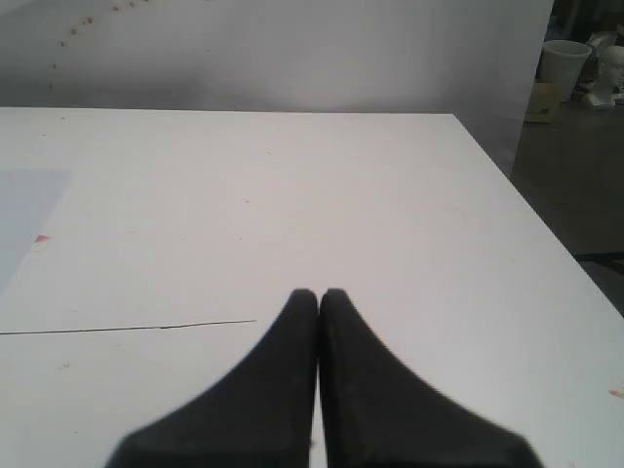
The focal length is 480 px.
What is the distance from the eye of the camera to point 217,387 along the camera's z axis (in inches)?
2.85

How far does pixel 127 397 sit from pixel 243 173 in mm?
287

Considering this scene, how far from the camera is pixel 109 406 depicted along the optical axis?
29.7cm

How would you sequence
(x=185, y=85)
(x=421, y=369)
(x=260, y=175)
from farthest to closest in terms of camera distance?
(x=185, y=85) > (x=260, y=175) > (x=421, y=369)

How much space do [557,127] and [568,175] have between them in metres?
0.53

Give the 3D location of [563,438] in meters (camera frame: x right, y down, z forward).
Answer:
(0.154, 0.137, 0.297)

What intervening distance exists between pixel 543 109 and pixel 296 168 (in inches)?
93.61

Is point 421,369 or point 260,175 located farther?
point 260,175

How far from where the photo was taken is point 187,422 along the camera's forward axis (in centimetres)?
6.0

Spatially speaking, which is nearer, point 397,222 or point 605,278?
point 397,222

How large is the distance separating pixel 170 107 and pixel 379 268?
0.49 m

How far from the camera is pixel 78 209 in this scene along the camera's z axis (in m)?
0.46

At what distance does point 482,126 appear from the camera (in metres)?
0.83

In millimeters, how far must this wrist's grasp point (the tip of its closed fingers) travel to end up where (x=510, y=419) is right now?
241

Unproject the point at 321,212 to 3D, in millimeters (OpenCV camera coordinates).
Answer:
(10, -2, 485)

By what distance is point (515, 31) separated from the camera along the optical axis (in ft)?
2.45

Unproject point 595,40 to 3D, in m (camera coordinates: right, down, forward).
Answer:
(1.620, -0.991, 2.764)

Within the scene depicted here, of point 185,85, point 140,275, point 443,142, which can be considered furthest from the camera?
point 185,85

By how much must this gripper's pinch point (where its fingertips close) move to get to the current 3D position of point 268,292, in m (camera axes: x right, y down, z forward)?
(-0.035, 0.029, 0.264)

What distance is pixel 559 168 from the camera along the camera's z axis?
2.10m

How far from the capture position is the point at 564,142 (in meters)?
2.32

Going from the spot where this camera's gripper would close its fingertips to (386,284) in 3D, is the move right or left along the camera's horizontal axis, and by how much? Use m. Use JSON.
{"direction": "right", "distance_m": 0.062}

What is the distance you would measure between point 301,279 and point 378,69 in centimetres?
46.7

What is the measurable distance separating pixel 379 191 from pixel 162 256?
240 millimetres

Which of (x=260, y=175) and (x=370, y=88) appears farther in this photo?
(x=370, y=88)

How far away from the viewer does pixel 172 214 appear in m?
0.46

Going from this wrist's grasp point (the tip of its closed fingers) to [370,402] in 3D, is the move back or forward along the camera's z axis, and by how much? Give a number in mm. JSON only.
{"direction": "back", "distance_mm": 53}
